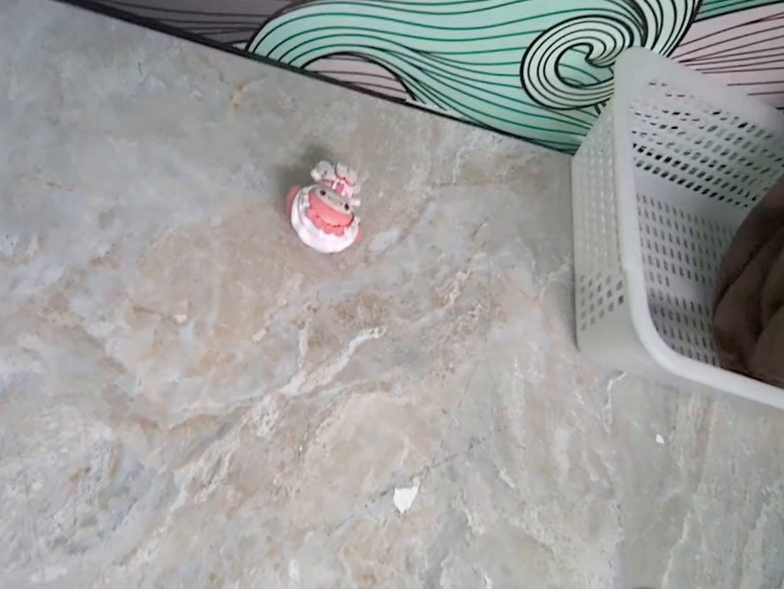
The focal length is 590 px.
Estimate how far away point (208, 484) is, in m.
0.366
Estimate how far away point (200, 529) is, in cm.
35.5
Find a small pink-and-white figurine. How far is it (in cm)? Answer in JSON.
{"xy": [325, 202], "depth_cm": 41.7}
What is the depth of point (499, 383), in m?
0.465
